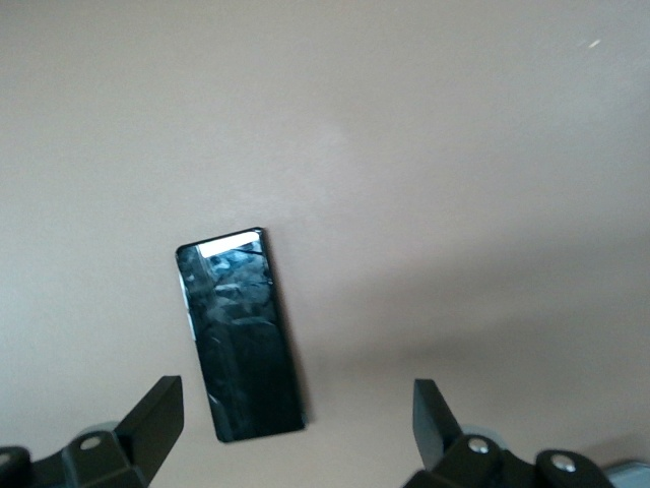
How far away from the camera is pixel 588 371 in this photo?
0.289m

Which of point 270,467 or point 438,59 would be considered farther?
point 270,467

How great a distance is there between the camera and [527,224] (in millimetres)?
290

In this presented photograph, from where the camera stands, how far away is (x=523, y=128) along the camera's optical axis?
0.289m

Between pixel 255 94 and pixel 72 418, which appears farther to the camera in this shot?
pixel 72 418

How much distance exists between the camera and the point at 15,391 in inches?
13.03

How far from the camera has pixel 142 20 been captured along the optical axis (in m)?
0.313

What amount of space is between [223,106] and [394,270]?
185 millimetres

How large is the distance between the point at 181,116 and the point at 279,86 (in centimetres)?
8.3

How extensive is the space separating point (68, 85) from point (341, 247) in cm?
26.1

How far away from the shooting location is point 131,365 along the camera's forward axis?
322 mm

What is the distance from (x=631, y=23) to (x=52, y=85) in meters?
0.448

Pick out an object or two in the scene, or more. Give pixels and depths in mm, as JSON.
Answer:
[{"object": "long black phone", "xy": [241, 333], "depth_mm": 302}]

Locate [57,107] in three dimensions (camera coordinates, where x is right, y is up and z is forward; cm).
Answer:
(-22.3, 11.4, 32.2)

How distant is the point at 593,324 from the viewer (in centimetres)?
28.8

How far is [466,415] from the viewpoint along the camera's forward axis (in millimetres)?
298

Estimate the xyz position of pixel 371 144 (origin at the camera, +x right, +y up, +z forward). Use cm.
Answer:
(3.3, 7.7, 29.9)
